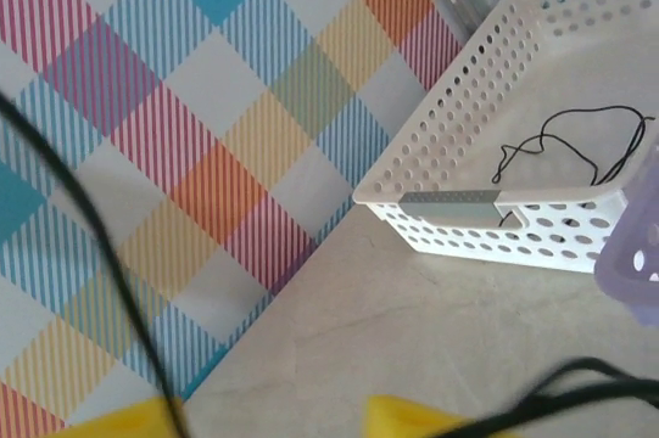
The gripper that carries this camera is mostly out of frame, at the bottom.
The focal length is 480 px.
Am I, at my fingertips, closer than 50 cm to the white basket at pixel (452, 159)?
yes

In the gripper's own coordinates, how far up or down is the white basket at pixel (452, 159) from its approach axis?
5.5 cm down

